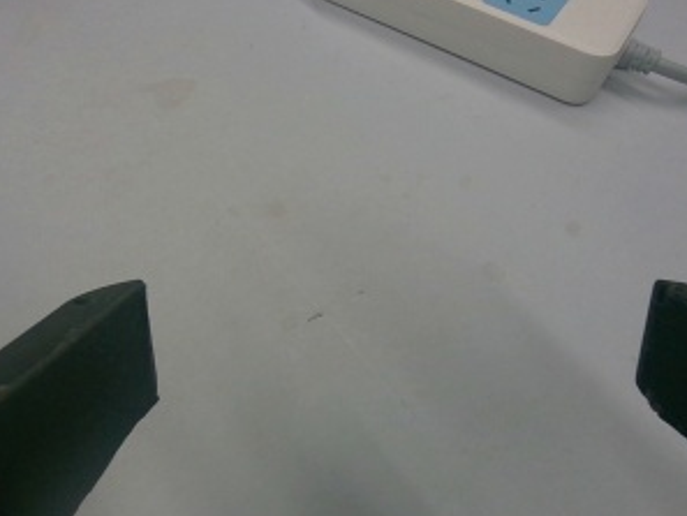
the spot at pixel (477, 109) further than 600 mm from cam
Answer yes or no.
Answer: no
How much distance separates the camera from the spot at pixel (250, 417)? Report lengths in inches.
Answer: 6.2 in
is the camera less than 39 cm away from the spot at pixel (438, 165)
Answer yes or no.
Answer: yes
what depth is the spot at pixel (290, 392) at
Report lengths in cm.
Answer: 16.4 cm
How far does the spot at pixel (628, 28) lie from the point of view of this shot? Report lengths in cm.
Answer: 23.8 cm
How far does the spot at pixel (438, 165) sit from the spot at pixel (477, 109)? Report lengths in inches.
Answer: 1.7 in
